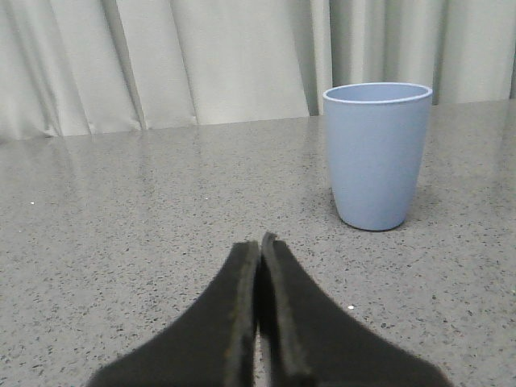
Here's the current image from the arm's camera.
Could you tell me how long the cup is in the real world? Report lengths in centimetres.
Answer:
12.1 centimeters
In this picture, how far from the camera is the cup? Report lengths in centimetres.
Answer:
26.5 centimeters
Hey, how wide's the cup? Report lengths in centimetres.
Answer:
6.7 centimeters
